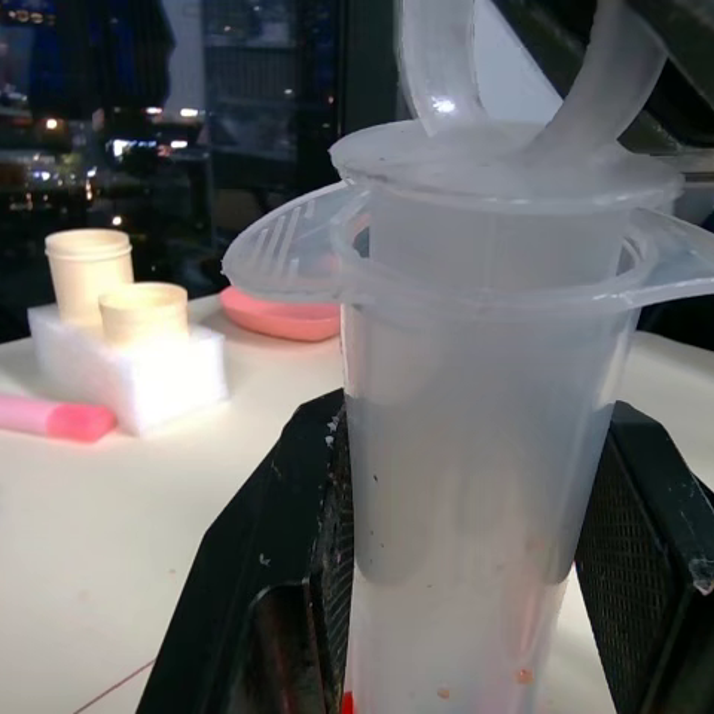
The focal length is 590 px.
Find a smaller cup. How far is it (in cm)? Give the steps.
Position in the image: (142, 311)
Edge pixels: (102, 318), (186, 307)
Size in the image = √((186 − 102)² + (318 − 307)²) = 85 px
Real size ≈ 5.6 cm
Depth = focal length × real size / size in the image = 590 × 5.6 / 85 = 38.9 cm
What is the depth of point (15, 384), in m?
0.454
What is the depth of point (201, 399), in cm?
43.6
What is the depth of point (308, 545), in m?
0.062
